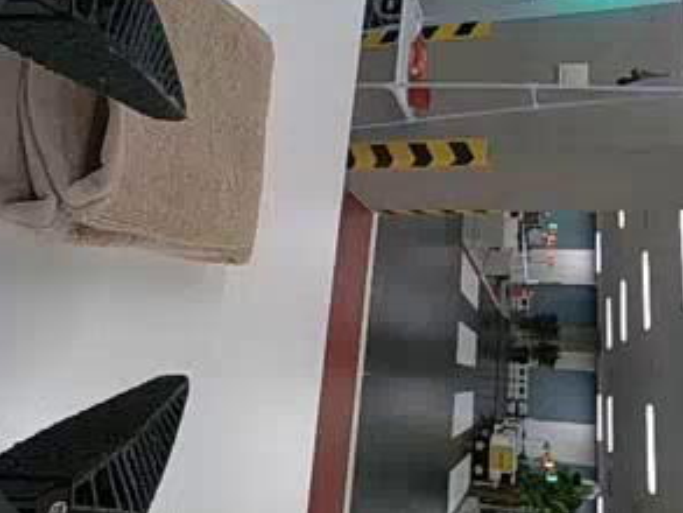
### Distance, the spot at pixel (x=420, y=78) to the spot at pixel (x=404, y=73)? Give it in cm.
15.3 centimetres

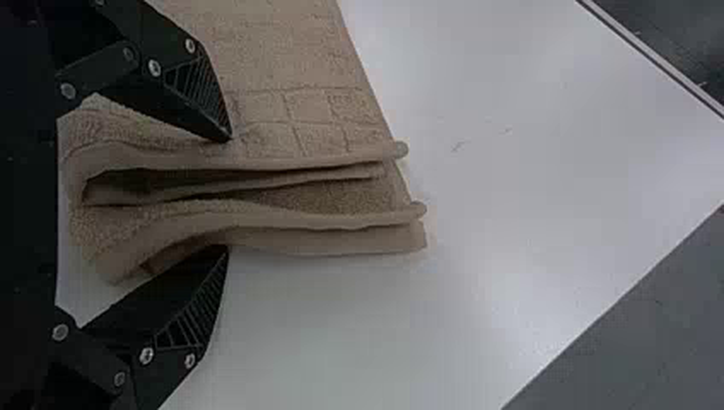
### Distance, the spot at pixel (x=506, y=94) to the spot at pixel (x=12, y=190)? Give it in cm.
31.7 centimetres

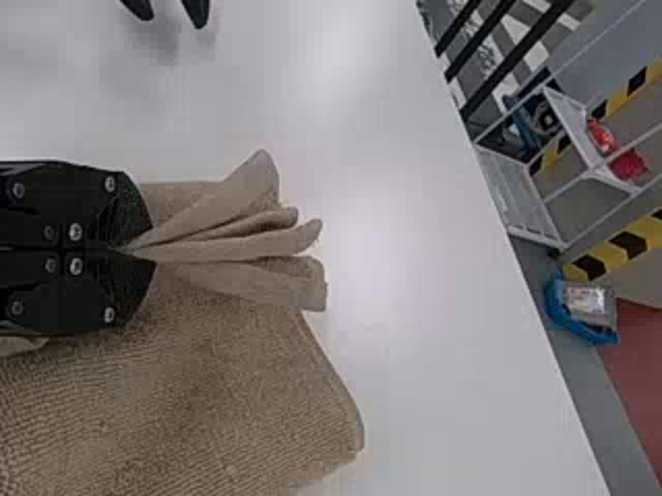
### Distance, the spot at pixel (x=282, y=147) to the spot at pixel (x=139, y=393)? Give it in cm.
25.8 centimetres

